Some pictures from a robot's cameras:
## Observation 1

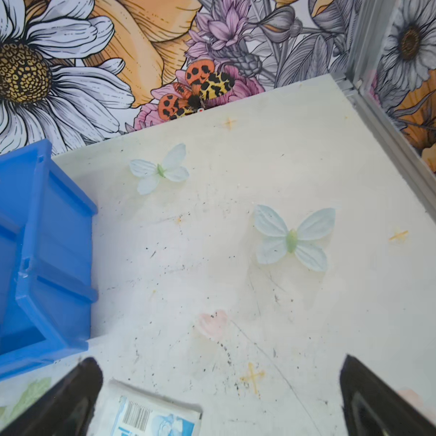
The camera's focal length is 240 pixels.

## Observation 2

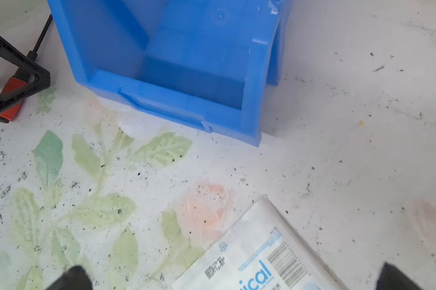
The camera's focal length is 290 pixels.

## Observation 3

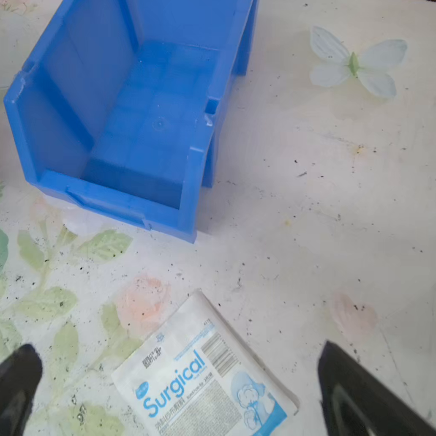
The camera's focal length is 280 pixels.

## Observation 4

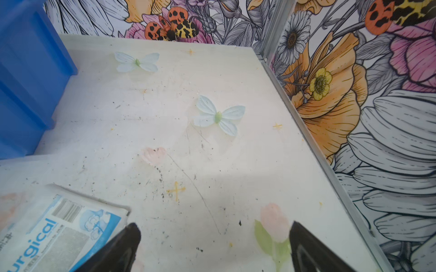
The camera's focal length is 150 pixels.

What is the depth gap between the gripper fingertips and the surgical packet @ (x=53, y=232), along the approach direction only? ~4.7 centimetres
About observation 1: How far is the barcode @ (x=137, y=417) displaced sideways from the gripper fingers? 8.2 centimetres to the left
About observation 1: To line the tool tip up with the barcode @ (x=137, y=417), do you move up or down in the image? down
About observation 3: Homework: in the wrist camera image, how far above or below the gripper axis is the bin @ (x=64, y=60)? 7.4 centimetres up
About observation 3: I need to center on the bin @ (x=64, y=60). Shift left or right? left
